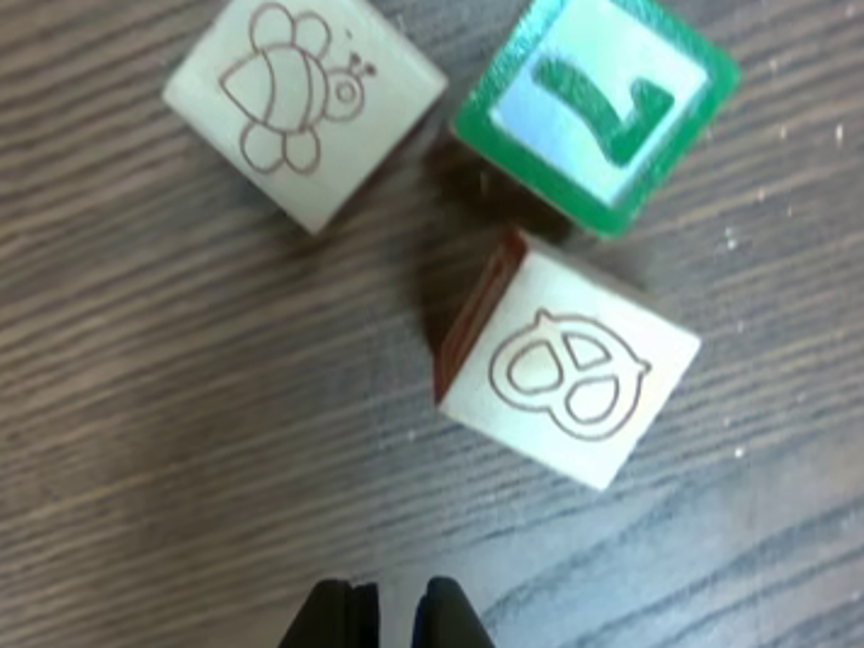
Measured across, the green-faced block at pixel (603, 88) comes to 1.1 in.
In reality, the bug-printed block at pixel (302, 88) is 1.2 in wide.
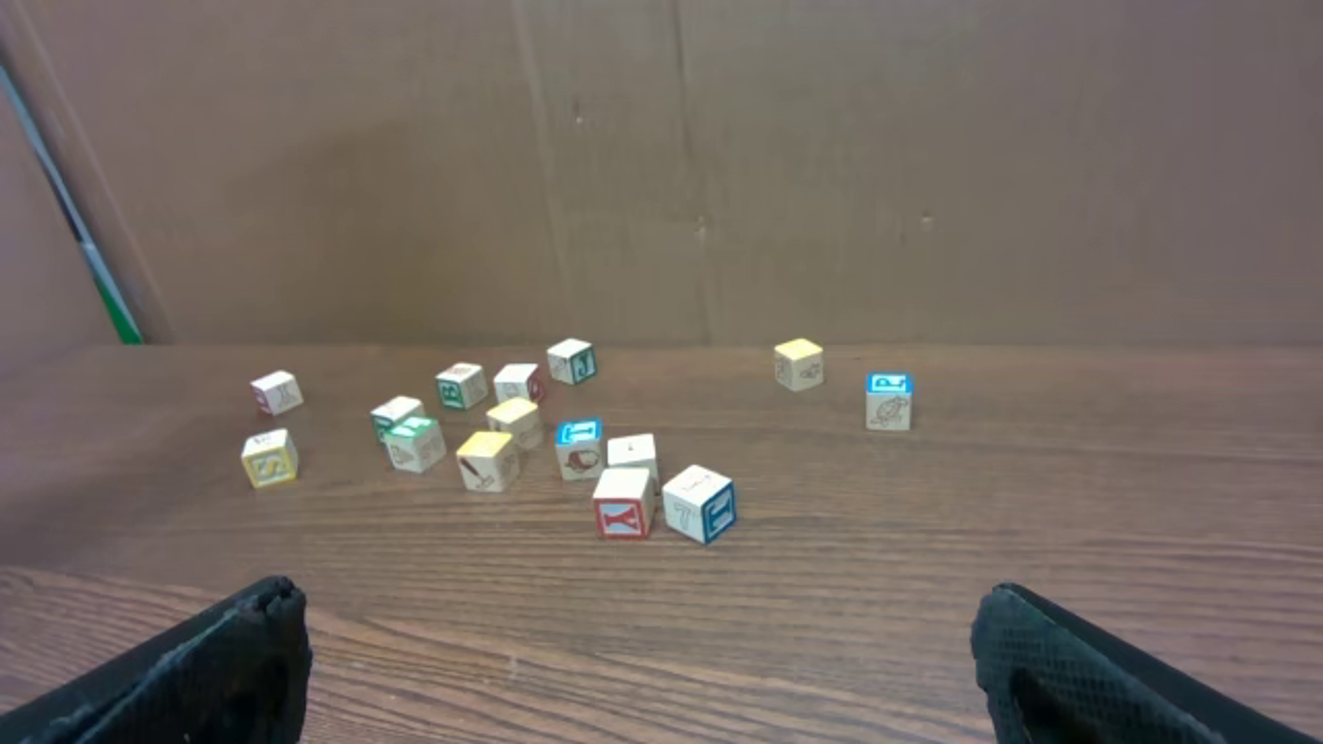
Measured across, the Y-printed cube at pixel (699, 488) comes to 1.6 in.
